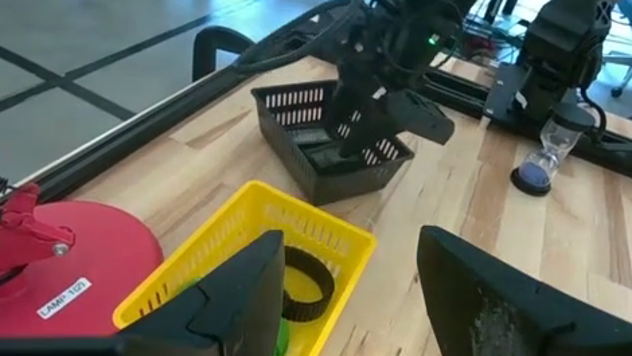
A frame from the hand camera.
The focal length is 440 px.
how far away is the spot at [257, 31] from the camera in this shot
Answer in a sentence.
Answer:
In this image, the depth of the spot at [257, 31] is roughly 2.74 metres.
how far away is the spot at [14, 94] from the camera in this shot
Answer in a sentence.
Answer:
In this image, the depth of the spot at [14, 94] is roughly 1.87 metres.
how far away is the spot at [416, 316] from the camera in this shot
Answer in a sentence.
Answer:
In this image, the depth of the spot at [416, 316] is roughly 0.35 metres.
how far away is the spot at [24, 22] from the camera in this shot
Answer in a sentence.
Answer:
In this image, the depth of the spot at [24, 22] is roughly 2.37 metres.
how far away is the spot at [61, 57] from the camera in this shot
Answer in a sentence.
Answer:
In this image, the depth of the spot at [61, 57] is roughly 2.16 metres.
how far away is the spot at [81, 0] from the camera in this shot
Answer in a sentence.
Answer:
In this image, the depth of the spot at [81, 0] is roughly 2.70 metres.
How far back from the lens is the spot at [213, 208]? Answer in a sentence.
Answer:
The camera depth at the spot at [213, 208] is 0.40 metres.
Between the spot at [61, 57] and the spot at [14, 94], how far is it? Answer in a sentence.
Answer:
The direct distance between the spot at [14, 94] and the spot at [61, 57] works out to 0.38 metres.
